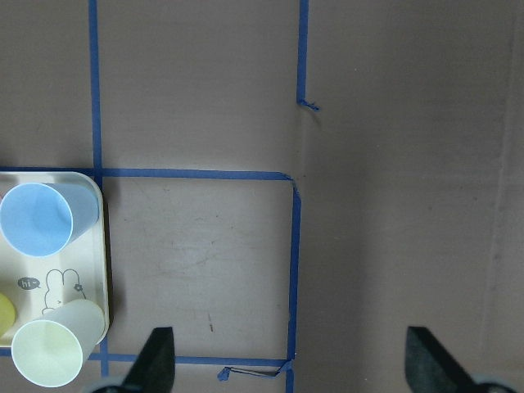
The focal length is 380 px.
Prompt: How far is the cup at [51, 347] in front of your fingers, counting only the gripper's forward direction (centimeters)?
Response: Around 27.6 centimeters

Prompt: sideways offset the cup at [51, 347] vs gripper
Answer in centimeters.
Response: Left 26.9 centimeters

